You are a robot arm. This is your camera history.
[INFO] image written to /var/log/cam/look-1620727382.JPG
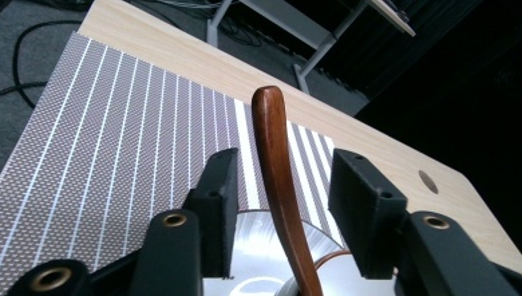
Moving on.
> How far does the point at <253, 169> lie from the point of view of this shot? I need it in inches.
I'd estimate 10.4 inches.
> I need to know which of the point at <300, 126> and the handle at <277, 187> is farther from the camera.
I think the point at <300, 126>.
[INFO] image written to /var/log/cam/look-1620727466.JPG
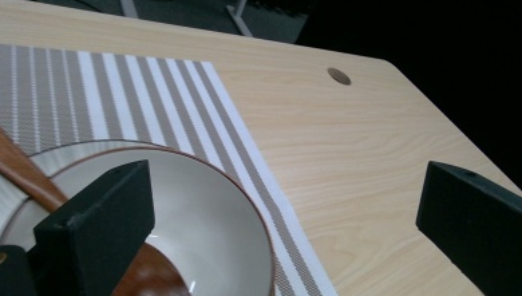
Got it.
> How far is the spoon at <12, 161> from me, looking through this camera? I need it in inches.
It's 4.6 inches away.
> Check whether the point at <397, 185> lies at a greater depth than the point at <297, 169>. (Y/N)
Y
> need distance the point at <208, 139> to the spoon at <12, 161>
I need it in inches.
Estimated: 7.2 inches.
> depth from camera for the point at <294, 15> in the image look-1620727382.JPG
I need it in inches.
75.2 inches.
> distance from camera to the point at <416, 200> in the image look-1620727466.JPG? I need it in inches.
I'd estimate 14.5 inches.
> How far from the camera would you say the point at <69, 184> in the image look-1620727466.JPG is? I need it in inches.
It's about 5.3 inches away.
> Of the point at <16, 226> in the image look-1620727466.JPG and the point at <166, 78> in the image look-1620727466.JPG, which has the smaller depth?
The point at <16, 226> in the image look-1620727466.JPG, it seems.
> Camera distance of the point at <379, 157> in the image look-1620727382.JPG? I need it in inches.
The camera is 17.7 inches from the point at <379, 157> in the image look-1620727382.JPG.
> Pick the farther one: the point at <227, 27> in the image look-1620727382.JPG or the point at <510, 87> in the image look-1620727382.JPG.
It's the point at <227, 27> in the image look-1620727382.JPG.
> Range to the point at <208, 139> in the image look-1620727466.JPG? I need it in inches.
That's 11.5 inches.
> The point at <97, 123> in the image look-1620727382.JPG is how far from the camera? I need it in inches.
The depth is 7.8 inches.
